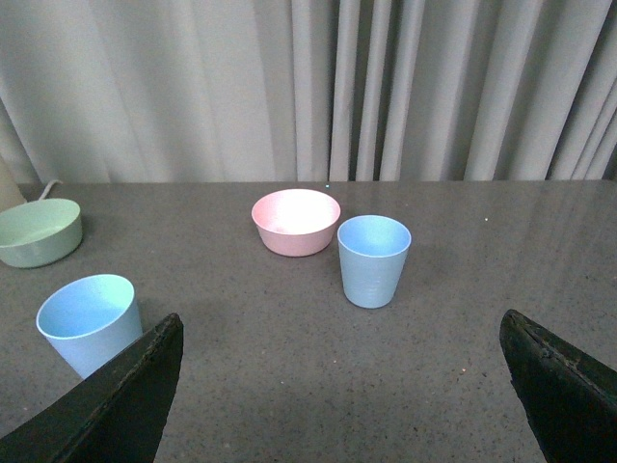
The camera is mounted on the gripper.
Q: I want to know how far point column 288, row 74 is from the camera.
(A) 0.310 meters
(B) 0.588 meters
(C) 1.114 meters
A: B
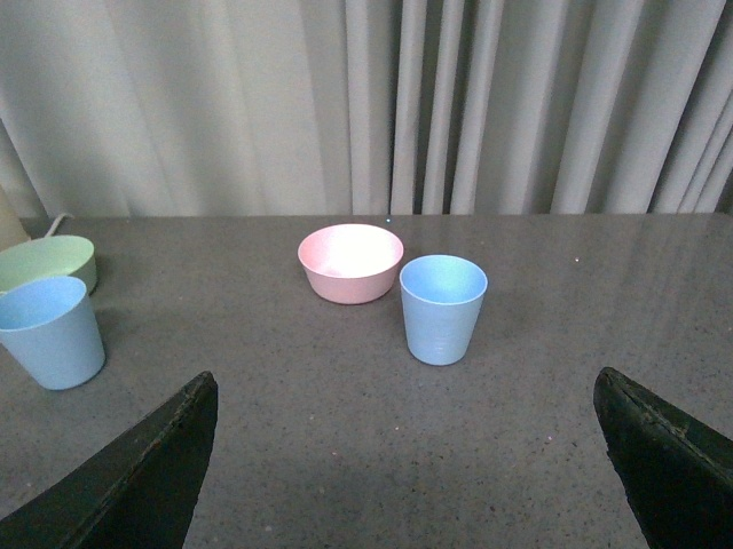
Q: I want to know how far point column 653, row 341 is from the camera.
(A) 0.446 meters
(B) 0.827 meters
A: A
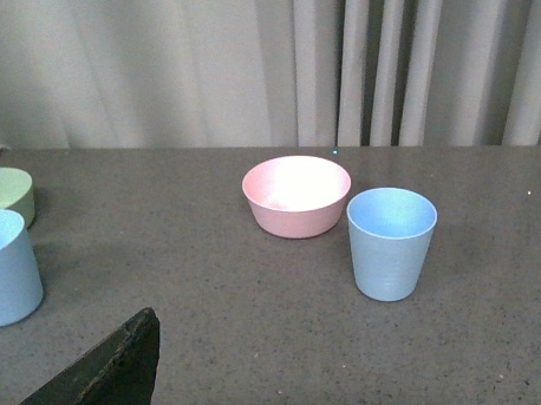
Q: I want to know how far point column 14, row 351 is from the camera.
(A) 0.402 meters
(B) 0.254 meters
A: A
